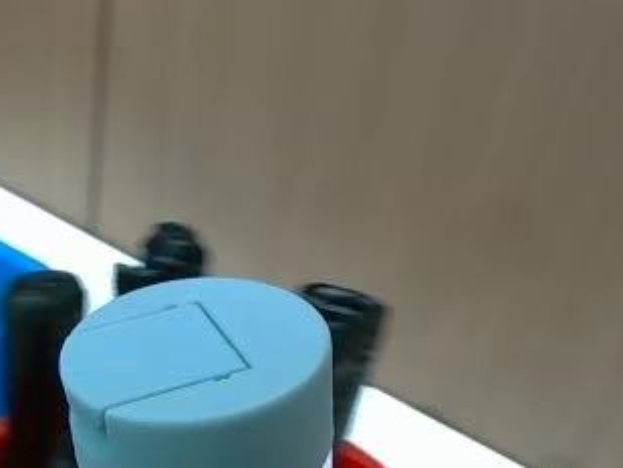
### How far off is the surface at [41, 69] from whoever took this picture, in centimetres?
71.6 centimetres

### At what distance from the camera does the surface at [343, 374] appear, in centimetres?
38.3 centimetres

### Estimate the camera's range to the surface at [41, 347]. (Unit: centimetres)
34.1 centimetres

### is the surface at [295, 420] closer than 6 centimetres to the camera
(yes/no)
no

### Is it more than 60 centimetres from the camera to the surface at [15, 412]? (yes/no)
no

